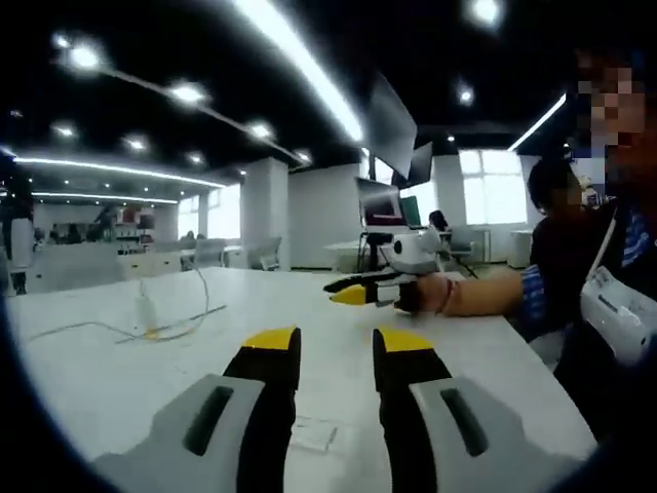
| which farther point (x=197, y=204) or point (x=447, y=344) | point (x=197, y=204) |
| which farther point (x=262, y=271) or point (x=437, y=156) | point (x=437, y=156) |
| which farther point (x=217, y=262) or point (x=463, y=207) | point (x=463, y=207) |
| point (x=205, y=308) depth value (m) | 0.5 |
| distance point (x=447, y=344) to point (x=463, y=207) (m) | 4.1 |
